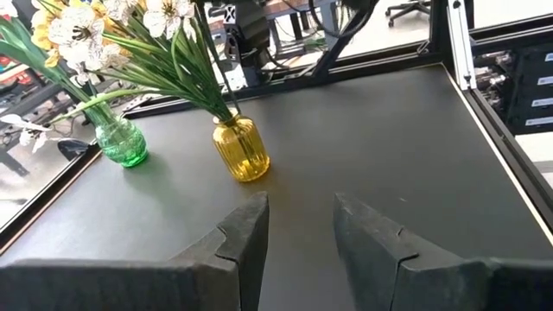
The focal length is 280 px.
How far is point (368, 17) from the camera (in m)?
0.481
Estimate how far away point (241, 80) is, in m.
0.655
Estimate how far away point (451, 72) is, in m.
0.471
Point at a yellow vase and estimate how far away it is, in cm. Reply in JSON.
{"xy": [237, 139], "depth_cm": 36.8}
